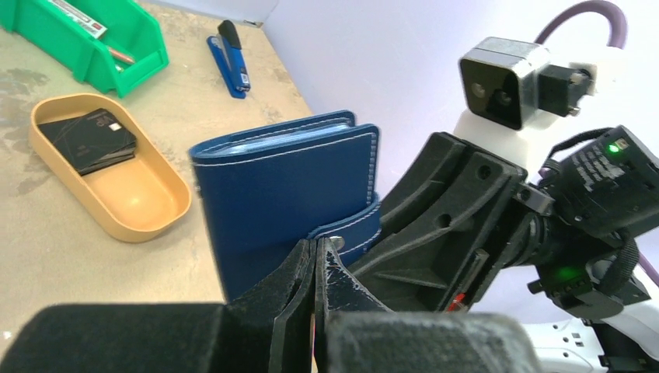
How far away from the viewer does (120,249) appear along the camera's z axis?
0.385 metres

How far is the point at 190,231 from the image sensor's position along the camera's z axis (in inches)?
17.93

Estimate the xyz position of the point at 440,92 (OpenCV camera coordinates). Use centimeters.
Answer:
(21.3, -19.7, 67.0)

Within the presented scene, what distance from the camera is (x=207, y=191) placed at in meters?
0.118

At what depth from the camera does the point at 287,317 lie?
0.205 feet

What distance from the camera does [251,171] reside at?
0.120 m

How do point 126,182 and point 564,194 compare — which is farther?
point 126,182

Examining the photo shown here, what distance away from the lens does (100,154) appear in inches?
15.41

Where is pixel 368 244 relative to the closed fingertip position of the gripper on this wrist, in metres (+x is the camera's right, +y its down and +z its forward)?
(0.026, 0.003, 0.026)

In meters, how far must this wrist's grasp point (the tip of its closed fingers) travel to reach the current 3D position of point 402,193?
0.072

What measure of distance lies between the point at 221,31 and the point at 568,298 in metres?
0.688

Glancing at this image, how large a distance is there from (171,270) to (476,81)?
15.65 inches

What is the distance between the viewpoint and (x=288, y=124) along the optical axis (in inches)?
5.30

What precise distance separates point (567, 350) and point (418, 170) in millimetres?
387

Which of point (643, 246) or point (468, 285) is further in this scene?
point (643, 246)

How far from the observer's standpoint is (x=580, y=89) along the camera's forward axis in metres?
0.160

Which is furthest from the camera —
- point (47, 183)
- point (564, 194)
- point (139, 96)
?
point (139, 96)

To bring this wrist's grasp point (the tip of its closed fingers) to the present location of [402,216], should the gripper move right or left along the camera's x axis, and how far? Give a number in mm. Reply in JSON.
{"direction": "right", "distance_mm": 46}

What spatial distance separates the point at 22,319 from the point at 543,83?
447 millimetres

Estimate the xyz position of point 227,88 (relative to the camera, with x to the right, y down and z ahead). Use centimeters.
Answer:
(-20.9, -19.8, 65.0)

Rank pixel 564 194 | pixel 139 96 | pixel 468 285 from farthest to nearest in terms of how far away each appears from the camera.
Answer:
pixel 139 96 → pixel 564 194 → pixel 468 285

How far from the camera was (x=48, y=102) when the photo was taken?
1.194 ft

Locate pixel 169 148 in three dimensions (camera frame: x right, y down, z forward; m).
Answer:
(-0.246, -0.062, 0.494)

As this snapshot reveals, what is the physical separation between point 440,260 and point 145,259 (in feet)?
1.171

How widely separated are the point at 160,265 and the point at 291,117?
440 mm

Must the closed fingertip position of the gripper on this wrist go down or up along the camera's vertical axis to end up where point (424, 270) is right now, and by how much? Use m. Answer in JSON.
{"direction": "down", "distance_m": 0.022}

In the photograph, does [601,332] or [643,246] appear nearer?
[601,332]
